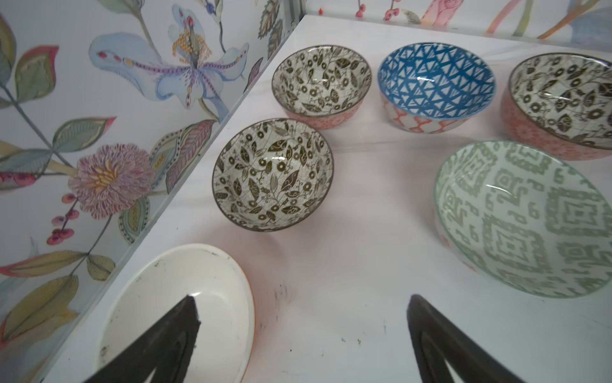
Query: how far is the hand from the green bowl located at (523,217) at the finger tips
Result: 22.8 centimetres
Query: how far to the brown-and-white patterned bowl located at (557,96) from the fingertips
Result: 35.6 centimetres
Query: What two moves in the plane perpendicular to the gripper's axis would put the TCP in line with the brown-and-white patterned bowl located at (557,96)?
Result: 29.2 centimetres to the right, 6.3 centimetres up
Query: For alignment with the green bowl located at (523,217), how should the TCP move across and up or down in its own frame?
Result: 20.4 centimetres to the right, 2.4 centimetres down
